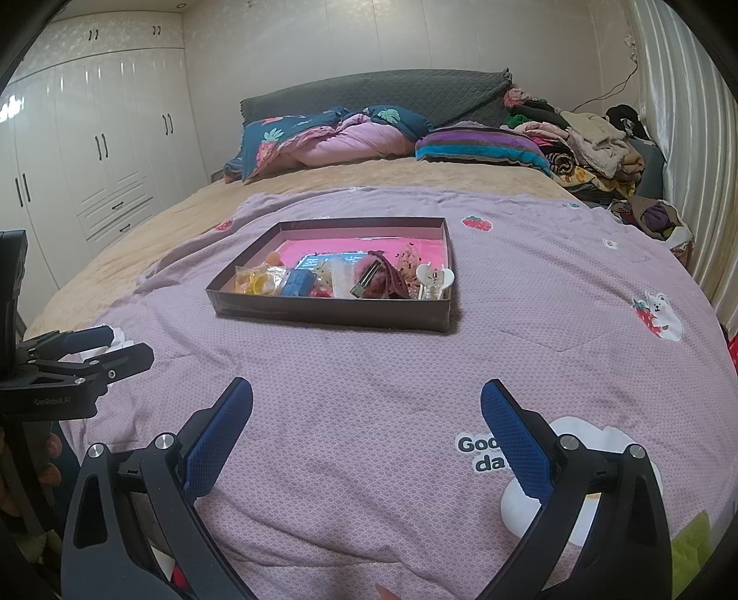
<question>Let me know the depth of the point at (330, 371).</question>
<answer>It's roughly 25.1 cm from the lens.</answer>
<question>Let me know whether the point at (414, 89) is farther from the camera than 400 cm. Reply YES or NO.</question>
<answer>NO.</answer>
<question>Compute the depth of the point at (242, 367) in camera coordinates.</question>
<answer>Roughly 26.4 cm.</answer>
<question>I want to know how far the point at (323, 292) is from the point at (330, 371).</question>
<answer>Around 12.8 cm, point to point.</answer>
